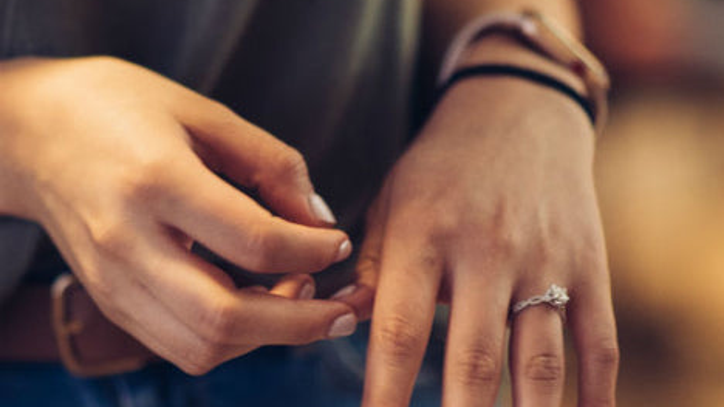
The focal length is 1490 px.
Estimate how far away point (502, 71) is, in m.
0.614
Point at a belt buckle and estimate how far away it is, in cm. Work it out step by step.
Pixel: (76, 328)
Endpoints: (51, 285), (109, 373)
Apparent size = √((109 − 51)² + (373 − 285)²) = 105 px
Actual size ≈ 4.4 cm
Depth = focal length × actual size ÷ apparent size = 1490 × 4.4 ÷ 105 = 62.4 cm
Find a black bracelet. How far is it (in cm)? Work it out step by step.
Pixel: (517, 73)
Endpoints: (454, 71), (591, 102)
Apparent size = √((591 − 454)² + (102 − 71)²) = 140 px
Actual size ≈ 5.8 cm
Depth = focal length × actual size ÷ apparent size = 1490 × 5.8 ÷ 140 = 61.7 cm
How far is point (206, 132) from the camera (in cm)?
53.1
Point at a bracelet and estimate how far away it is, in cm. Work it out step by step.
Pixel: (539, 44)
Endpoints: (463, 28), (608, 76)
Apparent size = √((608 − 463)² + (76 − 28)²) = 153 px
Actual size ≈ 6.5 cm
Depth = focal length × actual size ÷ apparent size = 1490 × 6.5 ÷ 153 = 63.3 cm
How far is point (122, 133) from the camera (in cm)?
51.4
